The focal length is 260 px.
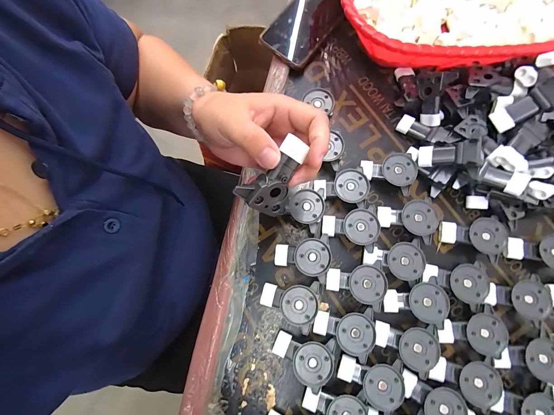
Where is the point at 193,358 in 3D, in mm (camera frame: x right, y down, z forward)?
(-99, 179, 312)

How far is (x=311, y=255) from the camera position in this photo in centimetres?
31.4

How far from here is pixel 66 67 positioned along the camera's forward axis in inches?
7.73

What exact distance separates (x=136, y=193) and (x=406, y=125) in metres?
0.344

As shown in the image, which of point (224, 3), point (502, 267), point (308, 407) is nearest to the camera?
point (308, 407)

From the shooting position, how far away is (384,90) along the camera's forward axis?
39.3cm

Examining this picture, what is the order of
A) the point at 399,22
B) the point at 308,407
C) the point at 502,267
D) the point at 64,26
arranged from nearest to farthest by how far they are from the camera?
the point at 64,26 → the point at 308,407 → the point at 502,267 → the point at 399,22

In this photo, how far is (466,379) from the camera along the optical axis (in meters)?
0.285

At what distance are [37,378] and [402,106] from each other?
0.457 m

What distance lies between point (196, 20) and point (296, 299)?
1.700 metres

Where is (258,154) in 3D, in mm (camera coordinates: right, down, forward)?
(-14, -42, 207)

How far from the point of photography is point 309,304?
11.88 inches

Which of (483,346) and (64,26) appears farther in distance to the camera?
(483,346)

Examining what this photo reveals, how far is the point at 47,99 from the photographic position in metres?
0.180

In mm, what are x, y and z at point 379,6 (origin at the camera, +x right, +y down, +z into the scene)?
(144, -284, 372)

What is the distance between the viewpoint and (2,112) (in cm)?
15.5

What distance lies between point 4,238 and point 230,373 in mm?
255

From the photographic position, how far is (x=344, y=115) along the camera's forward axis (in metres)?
0.381

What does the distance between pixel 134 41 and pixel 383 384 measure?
483mm

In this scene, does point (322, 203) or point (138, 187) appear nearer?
point (138, 187)

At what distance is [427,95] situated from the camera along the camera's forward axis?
0.342m

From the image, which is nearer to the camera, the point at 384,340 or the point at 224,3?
the point at 384,340

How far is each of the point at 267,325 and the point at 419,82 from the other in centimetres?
36.5
